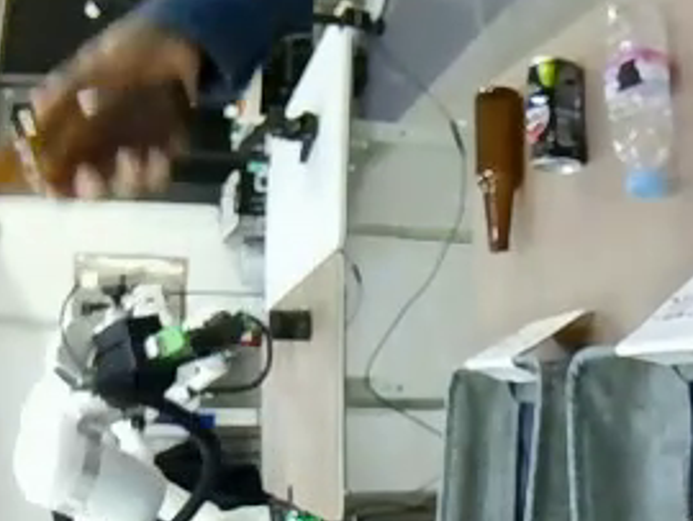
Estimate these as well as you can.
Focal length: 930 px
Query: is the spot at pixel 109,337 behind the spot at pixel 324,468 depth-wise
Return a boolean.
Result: False
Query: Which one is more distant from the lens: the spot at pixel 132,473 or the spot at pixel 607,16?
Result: The spot at pixel 132,473.
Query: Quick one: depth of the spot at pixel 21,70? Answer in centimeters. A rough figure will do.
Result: Roughly 610 cm.
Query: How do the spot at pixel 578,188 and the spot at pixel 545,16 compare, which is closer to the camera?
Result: The spot at pixel 578,188.
